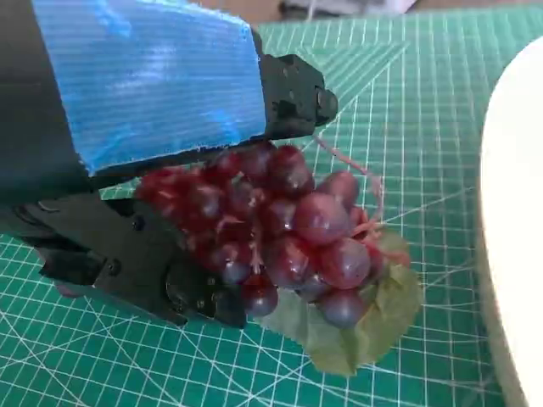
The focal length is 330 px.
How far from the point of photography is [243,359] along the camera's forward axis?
149 millimetres

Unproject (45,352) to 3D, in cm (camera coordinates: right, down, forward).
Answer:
(-11.5, 7.5, 16.9)

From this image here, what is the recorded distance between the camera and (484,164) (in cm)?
10.3

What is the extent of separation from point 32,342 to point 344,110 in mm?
231

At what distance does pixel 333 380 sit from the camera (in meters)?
0.138

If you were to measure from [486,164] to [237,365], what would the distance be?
12.6cm

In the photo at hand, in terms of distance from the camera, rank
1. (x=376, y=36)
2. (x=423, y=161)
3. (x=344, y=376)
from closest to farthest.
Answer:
(x=344, y=376)
(x=423, y=161)
(x=376, y=36)

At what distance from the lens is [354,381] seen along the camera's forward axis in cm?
13.6

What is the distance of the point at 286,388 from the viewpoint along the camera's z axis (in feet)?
0.456

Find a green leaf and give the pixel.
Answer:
(358, 328)

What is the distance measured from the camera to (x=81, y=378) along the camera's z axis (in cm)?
15.7

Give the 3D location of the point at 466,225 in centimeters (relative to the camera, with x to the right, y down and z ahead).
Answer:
(9.8, 1.0, 16.6)

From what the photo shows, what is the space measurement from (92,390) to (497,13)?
372 mm

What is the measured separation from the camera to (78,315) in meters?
0.178

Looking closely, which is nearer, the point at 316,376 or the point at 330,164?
the point at 316,376

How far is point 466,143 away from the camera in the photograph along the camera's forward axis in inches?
7.67

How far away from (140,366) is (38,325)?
69 millimetres

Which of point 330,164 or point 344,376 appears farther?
point 330,164
